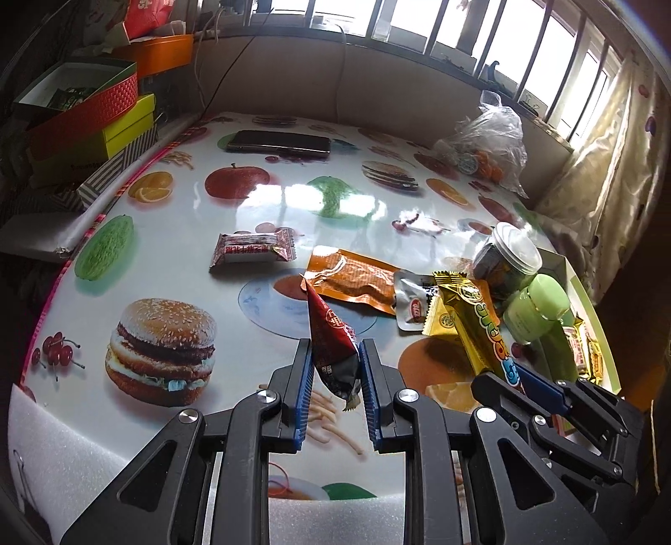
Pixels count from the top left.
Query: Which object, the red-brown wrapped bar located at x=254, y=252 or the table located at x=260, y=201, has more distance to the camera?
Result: Between the red-brown wrapped bar located at x=254, y=252 and the table located at x=260, y=201, the more distant from the lens is the table.
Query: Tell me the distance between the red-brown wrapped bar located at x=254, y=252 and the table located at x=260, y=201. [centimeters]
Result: The vector from the red-brown wrapped bar located at x=254, y=252 to the table located at x=260, y=201 has a length of 9.1 cm.
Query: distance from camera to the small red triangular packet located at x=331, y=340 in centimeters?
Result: The distance from the camera to the small red triangular packet located at x=331, y=340 comes out to 10.9 cm.
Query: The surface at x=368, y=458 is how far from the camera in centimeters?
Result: The depth of the surface at x=368, y=458 is 13.7 cm.
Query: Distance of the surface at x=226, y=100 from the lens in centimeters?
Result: Relative to the camera, the surface at x=226, y=100 sits at a depth of 44.0 cm.
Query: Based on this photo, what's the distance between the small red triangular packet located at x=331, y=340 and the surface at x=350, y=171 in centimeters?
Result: The estimated distance from the surface at x=350, y=171 to the small red triangular packet located at x=331, y=340 is 30.2 cm.
